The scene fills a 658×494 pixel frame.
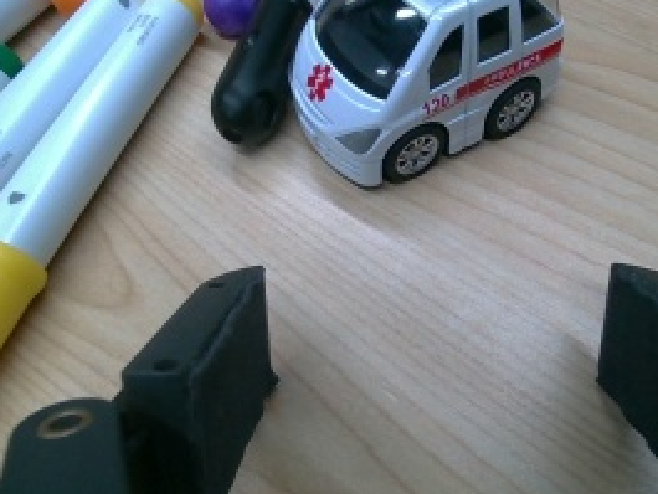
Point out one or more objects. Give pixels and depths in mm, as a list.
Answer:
- toy ambulance [428,55]: 106 mm

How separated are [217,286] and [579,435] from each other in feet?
0.233

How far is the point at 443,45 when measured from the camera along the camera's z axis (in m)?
0.106

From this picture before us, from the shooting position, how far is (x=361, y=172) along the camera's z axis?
0.406 feet

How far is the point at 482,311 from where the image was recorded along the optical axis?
0.362ft

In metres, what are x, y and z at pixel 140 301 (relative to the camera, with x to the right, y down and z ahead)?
(-0.040, 0.012, 0.120)

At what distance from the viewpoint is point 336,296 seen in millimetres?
116

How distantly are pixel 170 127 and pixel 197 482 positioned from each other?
0.103m

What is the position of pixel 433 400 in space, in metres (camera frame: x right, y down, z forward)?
(0.020, 0.030, 0.102)

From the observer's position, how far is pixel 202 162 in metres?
0.139

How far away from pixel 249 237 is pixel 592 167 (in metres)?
0.084

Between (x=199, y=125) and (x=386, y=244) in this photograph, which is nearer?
(x=386, y=244)

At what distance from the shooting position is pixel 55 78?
0.140 m

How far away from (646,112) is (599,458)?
91 mm

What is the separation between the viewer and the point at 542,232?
119 millimetres

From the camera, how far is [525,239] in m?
0.118

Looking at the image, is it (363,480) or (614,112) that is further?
(614,112)
